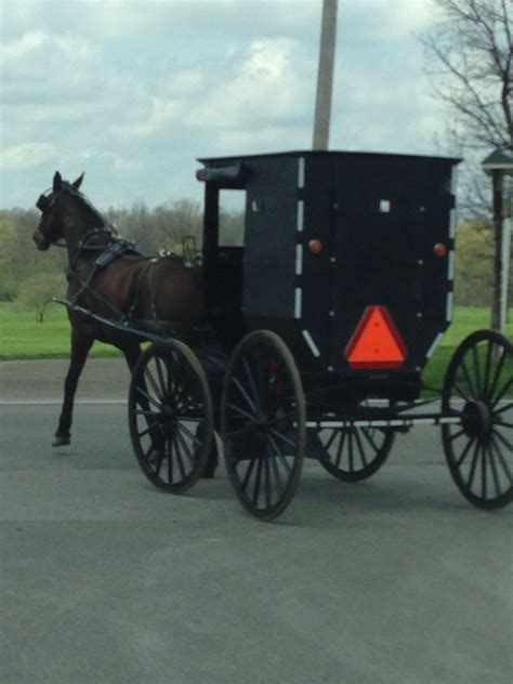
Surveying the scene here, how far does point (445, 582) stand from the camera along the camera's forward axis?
7957mm

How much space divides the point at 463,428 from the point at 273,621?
136 inches

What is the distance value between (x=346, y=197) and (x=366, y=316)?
2.34ft

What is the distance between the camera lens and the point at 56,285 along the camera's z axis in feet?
137

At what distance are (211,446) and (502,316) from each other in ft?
36.4

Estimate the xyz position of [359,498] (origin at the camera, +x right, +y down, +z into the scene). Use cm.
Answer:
(68, 103, 1088)

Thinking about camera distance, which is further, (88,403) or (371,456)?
(88,403)

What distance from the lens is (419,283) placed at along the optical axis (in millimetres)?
9898

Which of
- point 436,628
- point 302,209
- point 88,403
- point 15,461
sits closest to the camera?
point 436,628

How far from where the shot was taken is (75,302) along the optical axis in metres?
13.1

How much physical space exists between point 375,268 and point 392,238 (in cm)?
21

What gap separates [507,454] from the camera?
41.6 ft

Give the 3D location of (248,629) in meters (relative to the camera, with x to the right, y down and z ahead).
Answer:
(-0.03, 1.20, 6.87)

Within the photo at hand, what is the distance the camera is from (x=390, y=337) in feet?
32.3

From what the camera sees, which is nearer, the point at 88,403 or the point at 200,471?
the point at 200,471

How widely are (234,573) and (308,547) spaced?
841 mm

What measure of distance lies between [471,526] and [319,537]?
968mm

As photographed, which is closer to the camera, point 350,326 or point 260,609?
point 260,609

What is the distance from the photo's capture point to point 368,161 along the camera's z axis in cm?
970

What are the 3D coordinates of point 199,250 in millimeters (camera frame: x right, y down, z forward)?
(-403, -648, 11656)

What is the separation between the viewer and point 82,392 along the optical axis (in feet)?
69.6

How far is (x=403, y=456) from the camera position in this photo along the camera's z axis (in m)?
13.5

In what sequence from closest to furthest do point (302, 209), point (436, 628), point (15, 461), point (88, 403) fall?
point (436, 628), point (302, 209), point (15, 461), point (88, 403)
